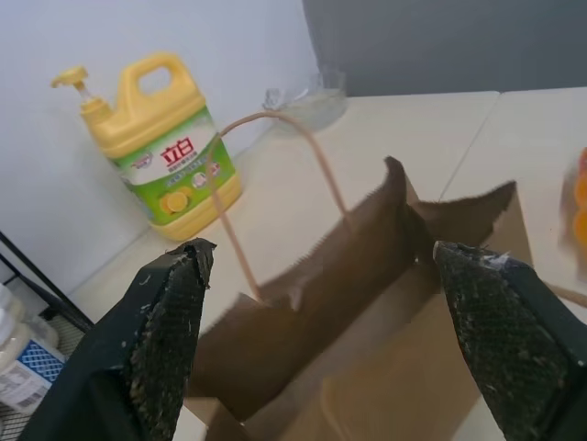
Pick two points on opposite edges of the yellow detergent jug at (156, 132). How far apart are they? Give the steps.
Actual span: about 13.9 cm
Endpoints: (113, 164), (204, 99)
Span in the image = sqrt((204 - 113)^2 + (164 - 99)^2) = 112 px
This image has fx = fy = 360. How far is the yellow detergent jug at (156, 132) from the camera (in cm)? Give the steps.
Depth = focal length * actual span / span in the image = 360 * 13.9 / 112 = 44.7 cm
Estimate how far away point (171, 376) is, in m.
0.07
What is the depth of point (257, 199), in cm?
53.6
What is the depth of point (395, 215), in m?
0.25
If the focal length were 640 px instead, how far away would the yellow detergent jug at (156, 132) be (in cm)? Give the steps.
Depth = focal length * actual span / span in the image = 640 * 13.9 / 112 = 79.4 cm
